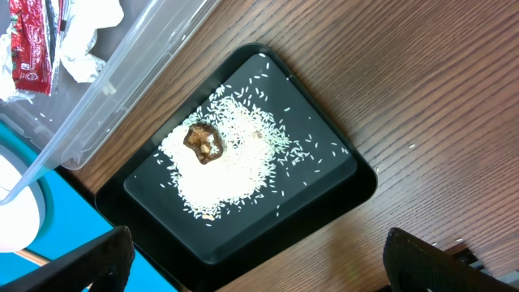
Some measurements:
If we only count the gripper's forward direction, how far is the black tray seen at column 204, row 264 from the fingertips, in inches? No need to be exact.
7 in
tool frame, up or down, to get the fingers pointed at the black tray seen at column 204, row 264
down
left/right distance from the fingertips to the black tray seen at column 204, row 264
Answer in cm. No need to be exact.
7 cm left
